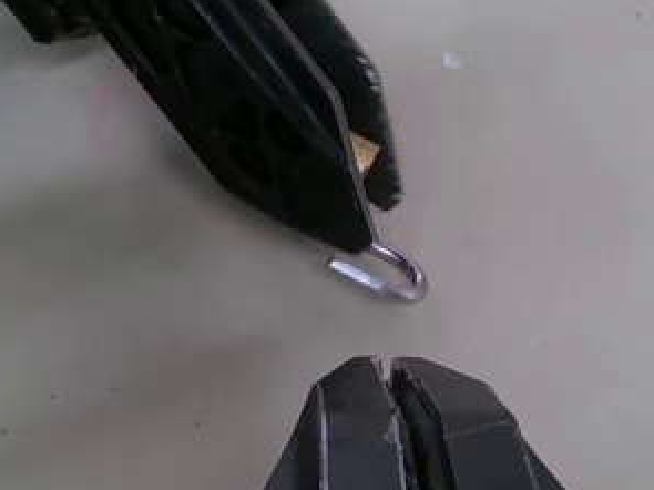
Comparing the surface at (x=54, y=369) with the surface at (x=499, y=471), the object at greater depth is the surface at (x=54, y=369).
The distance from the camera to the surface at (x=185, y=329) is 158 millimetres.
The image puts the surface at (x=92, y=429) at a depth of 143 millimetres.
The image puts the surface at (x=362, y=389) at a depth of 82 millimetres.
